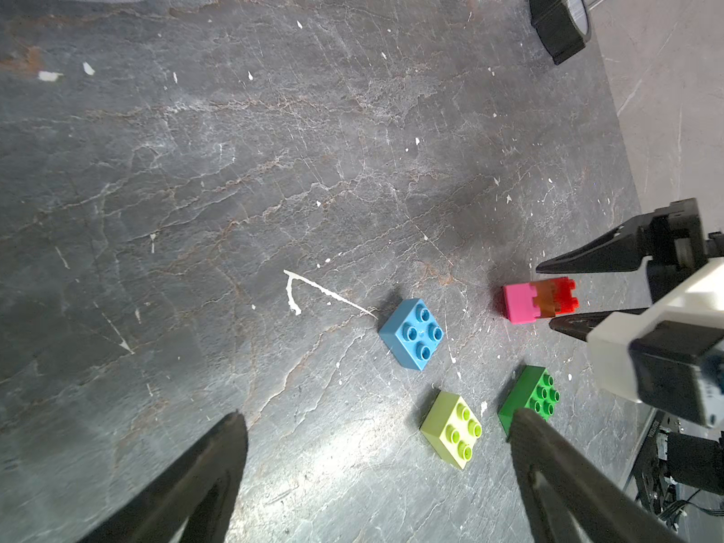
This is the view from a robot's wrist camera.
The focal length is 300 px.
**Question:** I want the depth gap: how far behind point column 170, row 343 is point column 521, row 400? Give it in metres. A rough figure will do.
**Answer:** 0.12 meters

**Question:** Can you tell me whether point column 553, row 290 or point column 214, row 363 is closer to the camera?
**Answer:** point column 214, row 363

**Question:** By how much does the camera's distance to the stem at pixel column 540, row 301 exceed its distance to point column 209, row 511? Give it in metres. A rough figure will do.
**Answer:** 0.18 meters

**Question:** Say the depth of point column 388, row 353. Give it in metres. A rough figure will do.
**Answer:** 0.21 meters

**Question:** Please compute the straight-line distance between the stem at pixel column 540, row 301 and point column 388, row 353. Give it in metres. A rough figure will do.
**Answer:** 0.16 meters

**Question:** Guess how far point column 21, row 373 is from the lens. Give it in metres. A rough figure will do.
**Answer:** 0.12 meters

